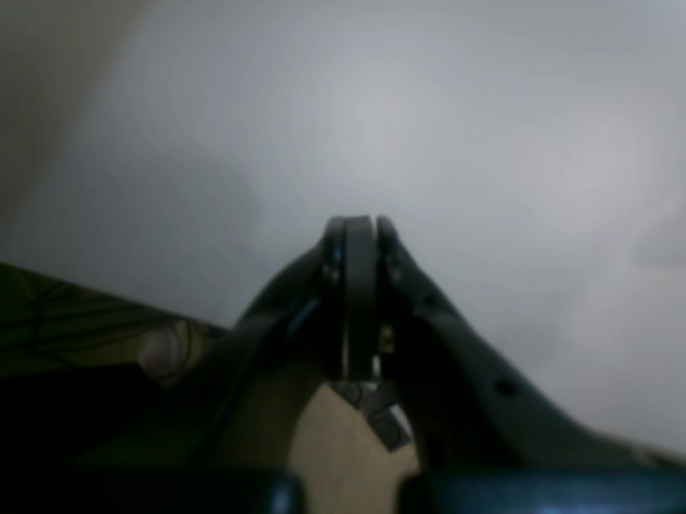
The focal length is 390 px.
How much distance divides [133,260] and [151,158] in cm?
5.7

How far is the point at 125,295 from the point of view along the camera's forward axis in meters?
0.218

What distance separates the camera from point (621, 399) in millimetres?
144

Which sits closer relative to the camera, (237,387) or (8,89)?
(237,387)

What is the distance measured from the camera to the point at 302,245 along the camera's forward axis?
187 millimetres

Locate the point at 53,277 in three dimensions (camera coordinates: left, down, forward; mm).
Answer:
(171, 12, 235)

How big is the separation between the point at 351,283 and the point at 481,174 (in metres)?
0.098

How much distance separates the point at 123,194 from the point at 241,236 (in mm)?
81

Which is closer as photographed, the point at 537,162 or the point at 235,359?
the point at 235,359

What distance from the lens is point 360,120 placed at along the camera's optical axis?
18.1 cm

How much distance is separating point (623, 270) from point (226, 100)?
199 millimetres

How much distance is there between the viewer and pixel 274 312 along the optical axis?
8.0cm

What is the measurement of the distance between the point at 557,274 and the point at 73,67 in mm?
291

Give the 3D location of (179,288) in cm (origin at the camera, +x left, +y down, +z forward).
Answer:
(8.6, 1.7, 20.7)

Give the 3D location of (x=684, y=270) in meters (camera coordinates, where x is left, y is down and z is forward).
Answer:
(-0.128, 0.005, 0.139)

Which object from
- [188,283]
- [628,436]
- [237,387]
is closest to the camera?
[237,387]

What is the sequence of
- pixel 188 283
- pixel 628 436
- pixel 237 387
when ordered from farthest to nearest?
1. pixel 188 283
2. pixel 628 436
3. pixel 237 387

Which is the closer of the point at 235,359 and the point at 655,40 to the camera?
the point at 235,359

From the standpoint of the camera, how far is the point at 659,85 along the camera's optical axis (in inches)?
5.65

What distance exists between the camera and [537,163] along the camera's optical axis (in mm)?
156

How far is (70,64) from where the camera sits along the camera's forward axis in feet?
0.792

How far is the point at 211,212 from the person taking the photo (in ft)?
0.669

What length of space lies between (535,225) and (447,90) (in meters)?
0.070
